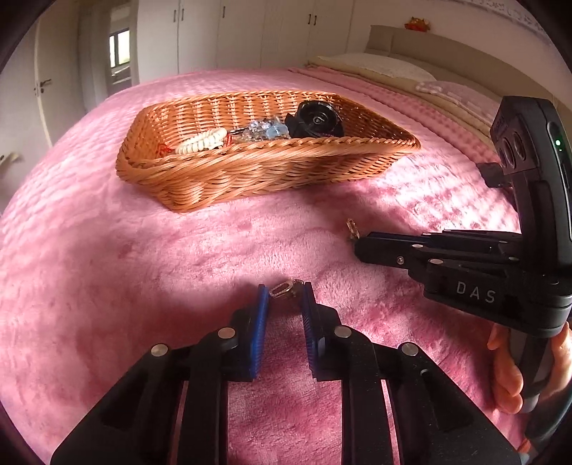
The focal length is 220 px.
1. The pink plush bedspread seen at (143, 268): less than 11 inches from camera? If it isn't there, say not visible.
Yes.
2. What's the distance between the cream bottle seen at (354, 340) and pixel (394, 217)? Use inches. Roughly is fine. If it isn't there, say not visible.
not visible
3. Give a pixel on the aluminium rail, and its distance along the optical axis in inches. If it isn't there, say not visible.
not visible
4. Work out how far the wicker basket seen at (250, 172) is from the camera's viewpoint. Use inches. Roughly is fine. If it isn't there, say not visible.
6
